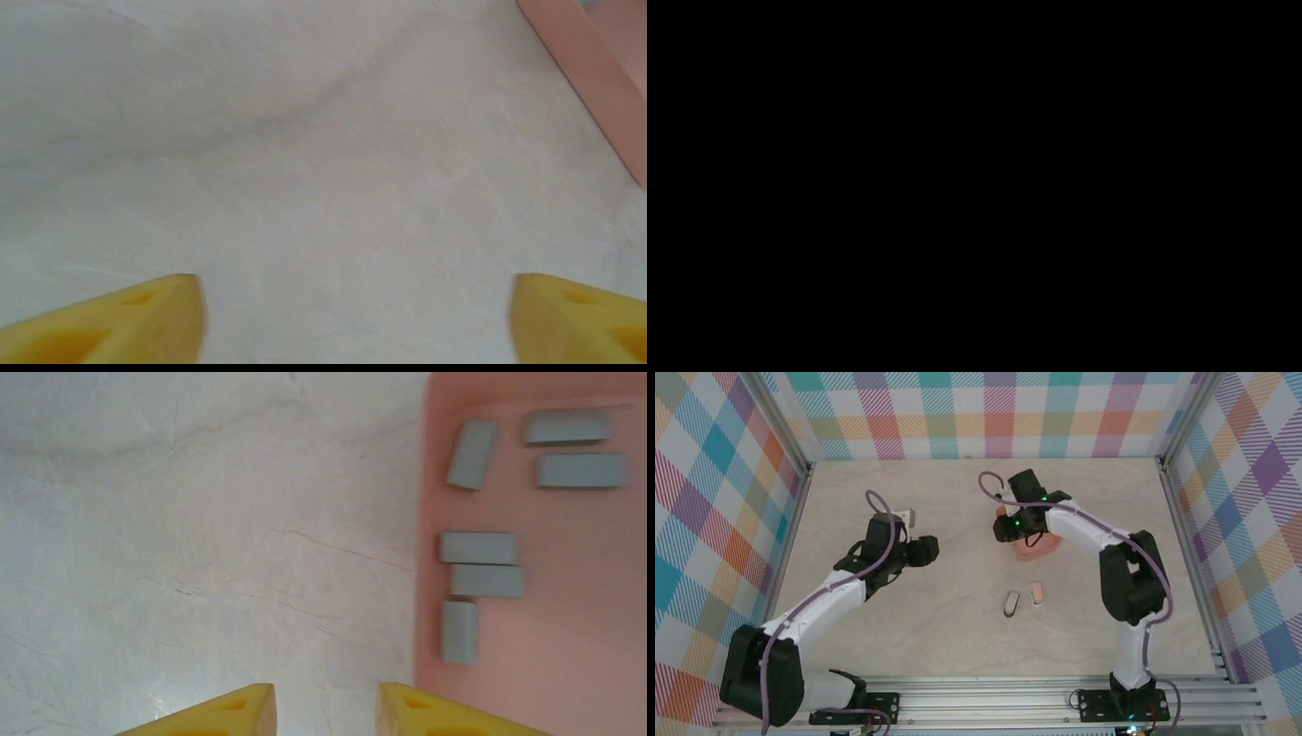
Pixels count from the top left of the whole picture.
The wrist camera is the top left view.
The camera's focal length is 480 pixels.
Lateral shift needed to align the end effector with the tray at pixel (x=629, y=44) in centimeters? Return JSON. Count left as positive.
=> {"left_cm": -20.3}
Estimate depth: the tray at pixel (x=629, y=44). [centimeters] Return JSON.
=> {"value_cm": 35.0}
